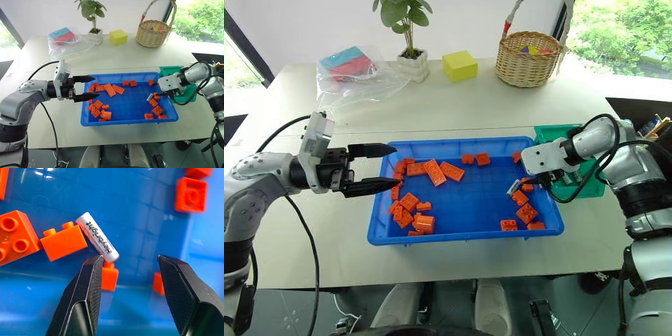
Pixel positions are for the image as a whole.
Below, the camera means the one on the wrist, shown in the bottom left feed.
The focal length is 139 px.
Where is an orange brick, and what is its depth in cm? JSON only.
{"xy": [63, 242], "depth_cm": 11.3}
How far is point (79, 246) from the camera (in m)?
0.117
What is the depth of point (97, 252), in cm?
13.5
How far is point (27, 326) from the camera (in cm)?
7.0
